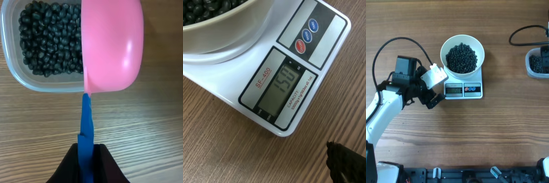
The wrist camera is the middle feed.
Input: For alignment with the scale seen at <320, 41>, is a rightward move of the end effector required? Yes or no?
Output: yes
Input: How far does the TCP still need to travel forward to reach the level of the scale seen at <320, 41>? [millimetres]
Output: The approach depth from the fingertips to the scale seen at <320, 41> is about 110 mm.
